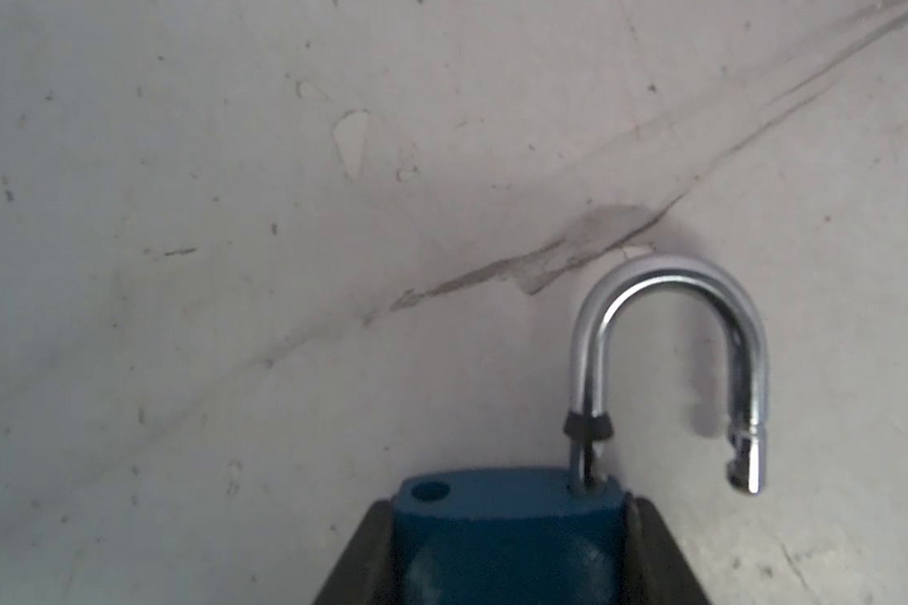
- Please find the distance between the blue padlock located at 508,540 and the gripper's fingertips.
A: 1.4 cm B: 3.1 cm C: 6.5 cm
- A
